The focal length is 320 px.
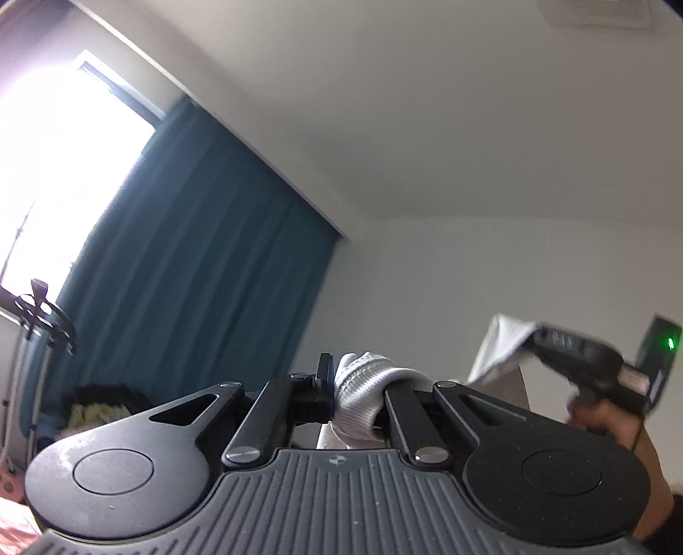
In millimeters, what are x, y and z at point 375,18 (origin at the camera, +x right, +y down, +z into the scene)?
(158, -1100, 960)

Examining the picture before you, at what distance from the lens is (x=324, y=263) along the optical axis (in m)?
2.534

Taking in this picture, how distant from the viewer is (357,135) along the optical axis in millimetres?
1686

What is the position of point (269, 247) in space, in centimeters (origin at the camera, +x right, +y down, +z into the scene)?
(-45.3, -26.8, 212.2)

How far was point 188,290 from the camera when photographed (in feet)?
5.588

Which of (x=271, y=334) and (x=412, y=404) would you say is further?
(x=271, y=334)

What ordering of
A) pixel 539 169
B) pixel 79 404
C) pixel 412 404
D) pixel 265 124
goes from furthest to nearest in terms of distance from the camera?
pixel 265 124 → pixel 539 169 → pixel 79 404 → pixel 412 404

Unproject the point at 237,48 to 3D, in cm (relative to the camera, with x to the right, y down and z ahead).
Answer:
(-50.6, -121.6, 124.5)

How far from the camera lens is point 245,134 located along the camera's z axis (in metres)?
1.689

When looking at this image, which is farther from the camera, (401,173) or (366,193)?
(366,193)

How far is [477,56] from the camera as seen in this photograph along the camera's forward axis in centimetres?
97.5

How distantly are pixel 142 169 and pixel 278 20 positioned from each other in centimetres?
101.7

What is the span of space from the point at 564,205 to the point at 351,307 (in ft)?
5.205

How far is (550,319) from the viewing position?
56.37 inches

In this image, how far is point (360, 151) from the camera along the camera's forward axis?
5.930 ft

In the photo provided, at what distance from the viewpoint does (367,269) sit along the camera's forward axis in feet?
7.652

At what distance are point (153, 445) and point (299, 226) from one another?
7.609 ft

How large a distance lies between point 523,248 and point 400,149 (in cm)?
94.5

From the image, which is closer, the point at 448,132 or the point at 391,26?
the point at 391,26

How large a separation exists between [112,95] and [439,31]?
1.741m

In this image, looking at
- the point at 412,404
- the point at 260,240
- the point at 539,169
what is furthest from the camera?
the point at 260,240

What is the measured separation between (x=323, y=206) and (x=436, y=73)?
4.229 feet

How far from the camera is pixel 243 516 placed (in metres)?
0.045
